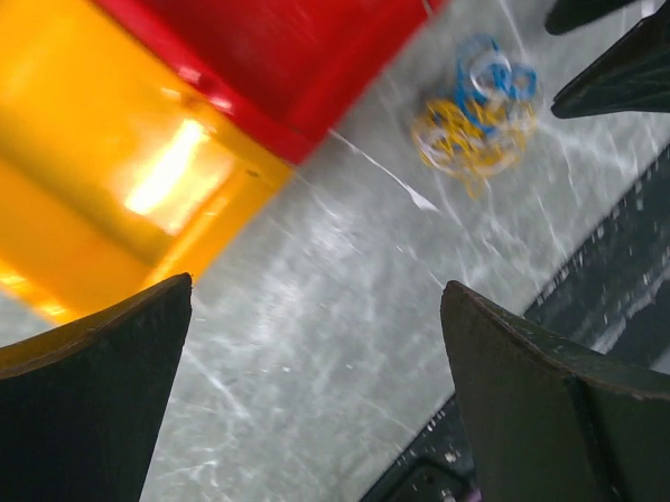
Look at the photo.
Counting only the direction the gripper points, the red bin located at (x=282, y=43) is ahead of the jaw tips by 15.8 cm.
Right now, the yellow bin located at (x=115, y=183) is 16.9 cm from the gripper tips.
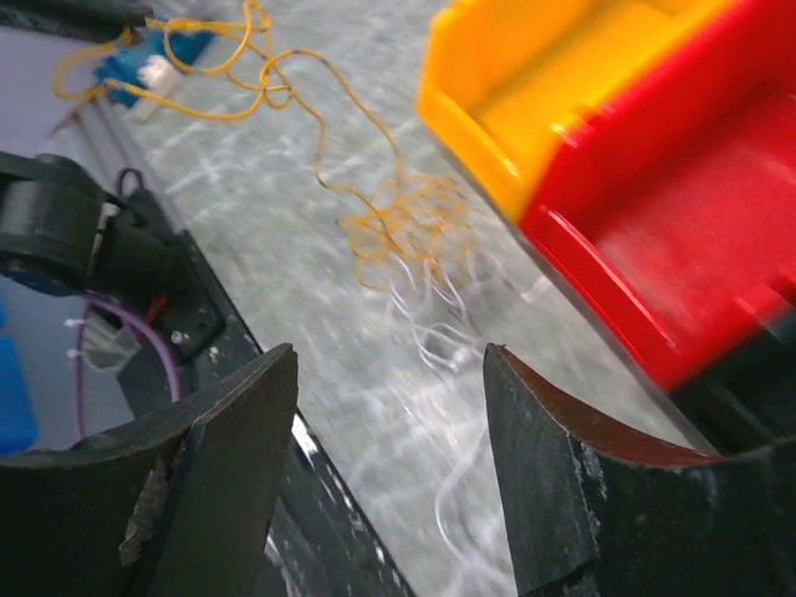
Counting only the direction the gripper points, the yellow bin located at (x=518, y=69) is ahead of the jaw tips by 27.1 cm.
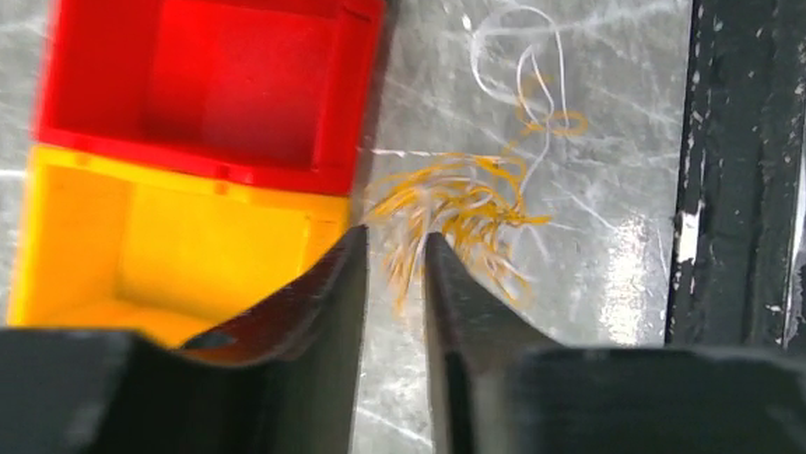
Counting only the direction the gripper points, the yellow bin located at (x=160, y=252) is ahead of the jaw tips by 12.1 cm.
